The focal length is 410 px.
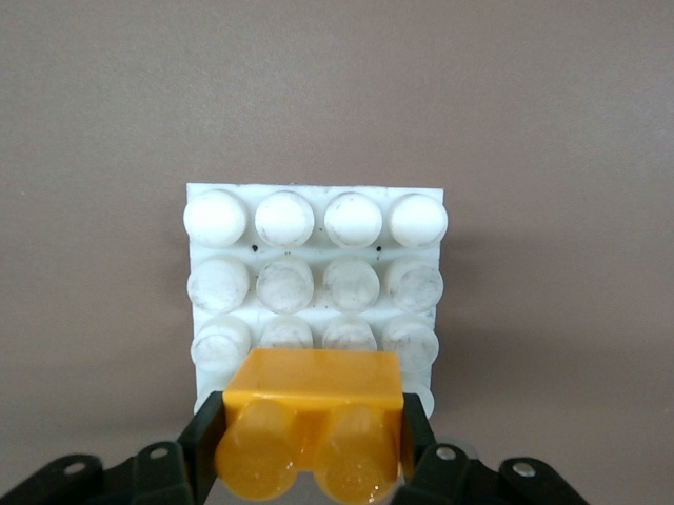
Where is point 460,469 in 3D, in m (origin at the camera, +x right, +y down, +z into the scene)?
(0.031, 0.055, 0.105)

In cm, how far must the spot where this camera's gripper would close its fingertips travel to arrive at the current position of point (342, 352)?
2.6

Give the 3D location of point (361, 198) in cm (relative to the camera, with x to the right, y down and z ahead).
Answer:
(1.0, -2.8, 19.5)

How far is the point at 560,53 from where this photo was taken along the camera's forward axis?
20.8cm

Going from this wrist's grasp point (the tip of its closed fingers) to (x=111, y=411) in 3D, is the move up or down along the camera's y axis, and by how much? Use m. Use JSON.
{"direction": "down", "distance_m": 0.022}

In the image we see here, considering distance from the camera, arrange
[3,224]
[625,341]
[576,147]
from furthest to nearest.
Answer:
[625,341], [576,147], [3,224]

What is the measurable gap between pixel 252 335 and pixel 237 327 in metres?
0.011

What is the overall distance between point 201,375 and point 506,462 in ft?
0.512

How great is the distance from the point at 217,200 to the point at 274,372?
0.273ft

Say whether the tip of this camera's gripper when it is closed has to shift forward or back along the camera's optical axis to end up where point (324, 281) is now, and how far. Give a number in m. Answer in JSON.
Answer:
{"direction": "forward", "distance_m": 0.038}

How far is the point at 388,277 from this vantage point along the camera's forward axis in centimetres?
20.9

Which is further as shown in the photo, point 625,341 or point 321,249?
point 625,341

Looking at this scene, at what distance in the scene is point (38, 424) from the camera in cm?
21.6

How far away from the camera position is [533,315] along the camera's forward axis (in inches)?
9.21

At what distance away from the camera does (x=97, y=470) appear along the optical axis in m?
0.106

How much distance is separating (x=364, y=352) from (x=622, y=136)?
0.184m

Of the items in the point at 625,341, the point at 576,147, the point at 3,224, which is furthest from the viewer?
the point at 625,341

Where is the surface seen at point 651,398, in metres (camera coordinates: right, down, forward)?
(0.194, 0.088, 0.252)

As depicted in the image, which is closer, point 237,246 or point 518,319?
point 237,246

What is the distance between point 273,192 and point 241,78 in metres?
0.056

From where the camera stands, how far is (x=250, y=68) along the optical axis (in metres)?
0.195

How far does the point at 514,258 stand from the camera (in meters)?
0.226

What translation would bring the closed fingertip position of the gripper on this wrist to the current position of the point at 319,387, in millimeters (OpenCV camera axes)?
(3, -17, -23)

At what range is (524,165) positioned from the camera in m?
0.217

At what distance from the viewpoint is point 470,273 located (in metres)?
0.226

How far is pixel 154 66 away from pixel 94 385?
166mm
